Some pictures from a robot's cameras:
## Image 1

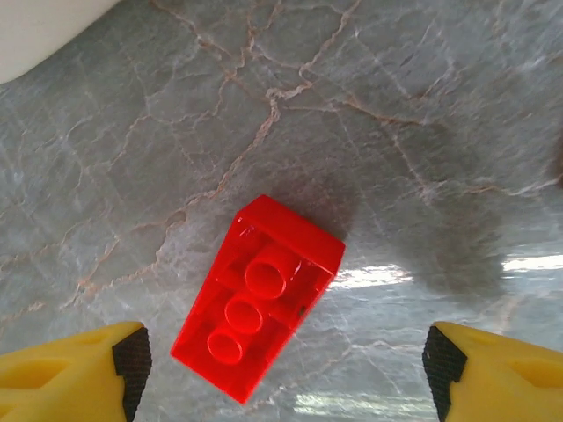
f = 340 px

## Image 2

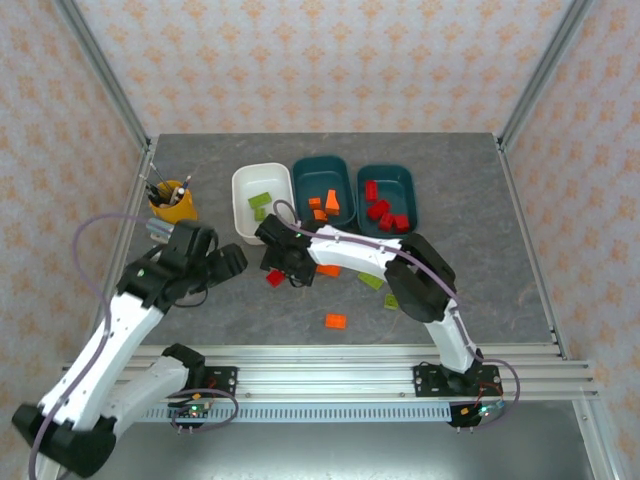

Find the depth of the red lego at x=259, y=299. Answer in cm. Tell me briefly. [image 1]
Around 10.3 centimeters.
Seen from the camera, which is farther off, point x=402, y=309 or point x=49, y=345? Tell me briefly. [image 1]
Point x=402, y=309 is farther.
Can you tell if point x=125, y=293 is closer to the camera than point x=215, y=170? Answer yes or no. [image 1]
No.
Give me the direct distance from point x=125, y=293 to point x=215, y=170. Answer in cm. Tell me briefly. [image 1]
Best guess: 7.6 centimeters.
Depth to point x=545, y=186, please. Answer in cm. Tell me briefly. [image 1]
Close to 9.0 centimeters.
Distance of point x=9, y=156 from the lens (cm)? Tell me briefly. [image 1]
The camera is 14.7 centimeters from point x=9, y=156.
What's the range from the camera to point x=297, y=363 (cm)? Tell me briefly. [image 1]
Point x=297, y=363 sits about 13.4 centimeters away.
